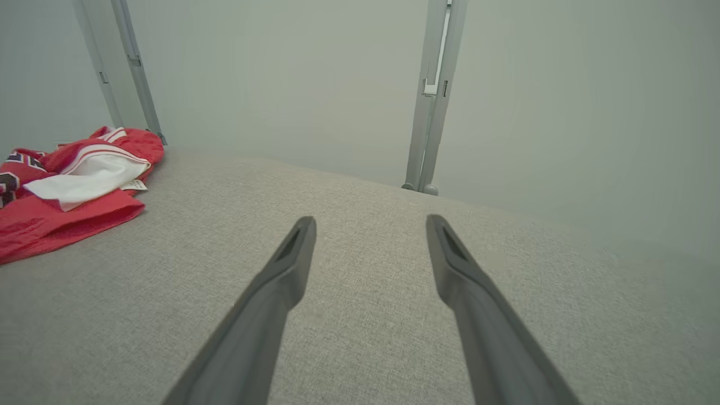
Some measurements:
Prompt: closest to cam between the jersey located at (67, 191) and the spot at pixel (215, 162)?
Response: The jersey located at (67, 191).

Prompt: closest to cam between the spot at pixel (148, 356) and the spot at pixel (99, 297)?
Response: The spot at pixel (148, 356).

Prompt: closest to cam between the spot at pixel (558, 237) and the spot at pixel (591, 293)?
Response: The spot at pixel (591, 293).

